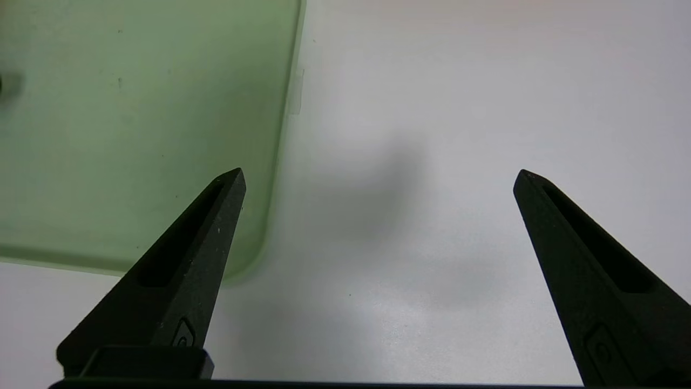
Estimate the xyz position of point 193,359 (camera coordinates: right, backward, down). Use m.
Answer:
(-0.027, -0.061, 0.028)

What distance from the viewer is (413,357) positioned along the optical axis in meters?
0.207

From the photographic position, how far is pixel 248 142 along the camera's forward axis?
0.220 metres

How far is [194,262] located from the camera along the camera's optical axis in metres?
0.085

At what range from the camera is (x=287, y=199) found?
0.217 meters

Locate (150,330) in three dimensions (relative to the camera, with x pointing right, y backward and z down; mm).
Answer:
(-38, -67, 25)

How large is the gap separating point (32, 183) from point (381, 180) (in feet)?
0.692

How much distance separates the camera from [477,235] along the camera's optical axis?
22.0 centimetres

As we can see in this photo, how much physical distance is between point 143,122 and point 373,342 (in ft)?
0.640

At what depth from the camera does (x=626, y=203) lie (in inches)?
8.96

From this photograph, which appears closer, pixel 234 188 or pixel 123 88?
pixel 234 188

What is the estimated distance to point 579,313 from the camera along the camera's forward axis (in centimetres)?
8.9

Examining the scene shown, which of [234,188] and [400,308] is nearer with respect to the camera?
[234,188]

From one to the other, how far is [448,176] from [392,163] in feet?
0.122

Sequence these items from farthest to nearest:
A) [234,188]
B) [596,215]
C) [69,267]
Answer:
[596,215] > [69,267] > [234,188]

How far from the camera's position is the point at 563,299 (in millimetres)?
96

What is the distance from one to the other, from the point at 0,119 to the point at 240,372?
0.692ft

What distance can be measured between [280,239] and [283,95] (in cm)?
9.1

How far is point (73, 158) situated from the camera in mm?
212

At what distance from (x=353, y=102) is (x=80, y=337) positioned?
0.193 metres

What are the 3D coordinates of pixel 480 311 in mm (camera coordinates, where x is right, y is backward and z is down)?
(80, -213, 68)

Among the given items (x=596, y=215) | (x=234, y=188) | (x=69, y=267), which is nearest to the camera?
(x=234, y=188)

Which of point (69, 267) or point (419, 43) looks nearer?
point (69, 267)
